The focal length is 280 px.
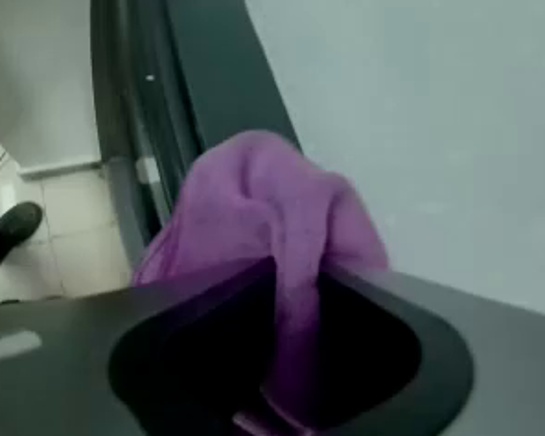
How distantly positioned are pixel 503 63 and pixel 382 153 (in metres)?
0.08

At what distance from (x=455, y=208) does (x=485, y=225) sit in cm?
1.7

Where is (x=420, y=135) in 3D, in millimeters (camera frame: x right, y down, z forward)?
(75, -38, 124)

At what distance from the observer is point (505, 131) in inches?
3.76

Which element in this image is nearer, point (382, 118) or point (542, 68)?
point (542, 68)

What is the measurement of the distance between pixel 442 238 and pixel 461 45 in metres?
0.10

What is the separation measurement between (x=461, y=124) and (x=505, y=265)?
0.07 m

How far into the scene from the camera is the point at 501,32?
0.256 feet

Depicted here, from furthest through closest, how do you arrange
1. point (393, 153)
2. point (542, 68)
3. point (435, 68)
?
point (393, 153)
point (435, 68)
point (542, 68)

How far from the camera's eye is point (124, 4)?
5.75 inches

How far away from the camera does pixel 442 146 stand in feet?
0.39

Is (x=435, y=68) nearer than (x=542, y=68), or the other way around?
(x=542, y=68)

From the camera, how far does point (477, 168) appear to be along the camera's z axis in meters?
0.11

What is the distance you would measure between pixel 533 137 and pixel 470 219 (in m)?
0.05

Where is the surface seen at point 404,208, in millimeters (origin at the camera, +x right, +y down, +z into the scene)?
(71, -2, 145)

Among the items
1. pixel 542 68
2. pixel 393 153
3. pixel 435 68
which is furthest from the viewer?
pixel 393 153

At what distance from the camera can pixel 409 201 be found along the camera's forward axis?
142 mm

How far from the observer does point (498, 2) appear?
0.07 m

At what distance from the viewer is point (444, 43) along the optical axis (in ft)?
0.32

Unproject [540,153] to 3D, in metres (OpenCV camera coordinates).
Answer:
(0.115, -0.018, 0.088)

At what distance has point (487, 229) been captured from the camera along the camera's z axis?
118 millimetres

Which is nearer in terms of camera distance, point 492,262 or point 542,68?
point 542,68

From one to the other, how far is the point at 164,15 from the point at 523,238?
24.1 centimetres
